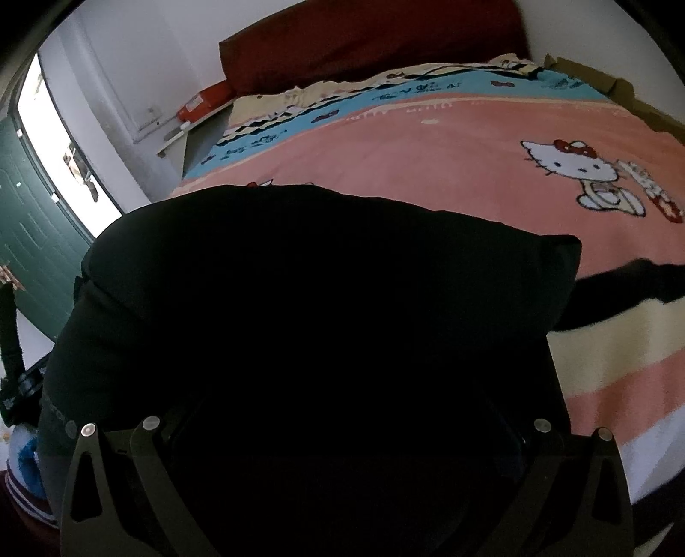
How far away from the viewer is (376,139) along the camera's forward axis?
0.391m

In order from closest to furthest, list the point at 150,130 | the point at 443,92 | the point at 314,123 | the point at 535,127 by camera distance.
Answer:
the point at 535,127 < the point at 443,92 < the point at 314,123 < the point at 150,130

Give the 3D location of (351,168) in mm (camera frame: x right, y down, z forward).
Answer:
(4, -176, 348)

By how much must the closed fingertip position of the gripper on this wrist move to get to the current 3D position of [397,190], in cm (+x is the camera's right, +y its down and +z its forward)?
(5.5, -15.2, 15.1)

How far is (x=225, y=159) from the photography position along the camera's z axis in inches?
28.07

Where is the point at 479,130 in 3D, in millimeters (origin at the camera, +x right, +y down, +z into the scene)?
(211, -259, 329)

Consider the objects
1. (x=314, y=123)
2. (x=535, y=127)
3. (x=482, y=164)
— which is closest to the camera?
(x=482, y=164)

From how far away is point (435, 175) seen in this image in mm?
278

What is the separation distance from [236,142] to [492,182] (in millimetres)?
922

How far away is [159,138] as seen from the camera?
86.2 centimetres

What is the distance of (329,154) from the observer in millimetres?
407

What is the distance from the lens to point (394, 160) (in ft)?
1.070

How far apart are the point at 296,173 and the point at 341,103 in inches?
18.99

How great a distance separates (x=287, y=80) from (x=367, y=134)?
35.42 inches

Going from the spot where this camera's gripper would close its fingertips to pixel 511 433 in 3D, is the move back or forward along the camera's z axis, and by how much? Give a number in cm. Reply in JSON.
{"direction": "back", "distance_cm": 6.7}

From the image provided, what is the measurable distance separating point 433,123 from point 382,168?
0.183 meters

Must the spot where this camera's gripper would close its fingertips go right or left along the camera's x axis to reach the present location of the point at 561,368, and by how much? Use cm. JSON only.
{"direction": "right", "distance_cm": 12.5}

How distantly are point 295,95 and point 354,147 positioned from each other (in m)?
0.825

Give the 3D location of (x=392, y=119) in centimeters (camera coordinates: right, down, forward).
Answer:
(8.8, -34.7, 44.4)

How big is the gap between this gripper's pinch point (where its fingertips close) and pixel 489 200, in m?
0.210

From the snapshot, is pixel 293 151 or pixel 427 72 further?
pixel 427 72

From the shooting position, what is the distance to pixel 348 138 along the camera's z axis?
1.426 ft

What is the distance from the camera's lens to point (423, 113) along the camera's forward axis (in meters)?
0.431

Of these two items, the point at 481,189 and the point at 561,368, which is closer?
the point at 561,368

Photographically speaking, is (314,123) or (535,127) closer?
(535,127)

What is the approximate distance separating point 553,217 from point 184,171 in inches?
55.63

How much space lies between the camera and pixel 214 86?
88.8 centimetres
